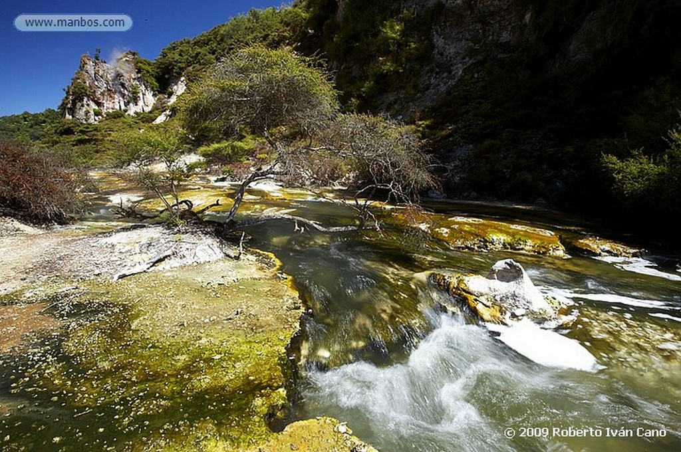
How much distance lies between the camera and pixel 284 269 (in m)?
8.19

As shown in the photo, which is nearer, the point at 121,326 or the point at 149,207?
the point at 121,326

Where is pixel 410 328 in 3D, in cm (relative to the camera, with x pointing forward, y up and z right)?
(579, -194, 132)

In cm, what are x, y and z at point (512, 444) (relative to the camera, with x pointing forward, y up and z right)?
(357, -254, 200)

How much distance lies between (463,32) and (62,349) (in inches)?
1560

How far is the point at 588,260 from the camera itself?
9.00 m

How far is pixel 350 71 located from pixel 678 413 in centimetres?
4198

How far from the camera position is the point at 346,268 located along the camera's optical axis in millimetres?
8195

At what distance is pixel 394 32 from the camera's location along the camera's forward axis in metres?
35.2

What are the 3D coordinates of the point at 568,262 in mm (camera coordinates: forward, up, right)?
(8867, -1067, 6606)

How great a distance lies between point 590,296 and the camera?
22.5ft

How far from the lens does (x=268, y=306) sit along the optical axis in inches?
235

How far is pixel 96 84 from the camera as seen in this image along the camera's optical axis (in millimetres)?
63500

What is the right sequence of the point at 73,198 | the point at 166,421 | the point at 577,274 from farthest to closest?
the point at 73,198 → the point at 577,274 → the point at 166,421

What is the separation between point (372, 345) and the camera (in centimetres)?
530

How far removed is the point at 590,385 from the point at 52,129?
78.5 metres

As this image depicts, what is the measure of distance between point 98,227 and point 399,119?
26.5 meters

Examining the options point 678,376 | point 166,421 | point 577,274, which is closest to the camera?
point 166,421

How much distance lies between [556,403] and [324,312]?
386 cm

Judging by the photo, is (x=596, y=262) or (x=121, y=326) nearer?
(x=121, y=326)

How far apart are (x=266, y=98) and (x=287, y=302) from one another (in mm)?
6491

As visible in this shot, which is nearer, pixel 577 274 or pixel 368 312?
pixel 368 312

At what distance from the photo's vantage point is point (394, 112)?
32.5m
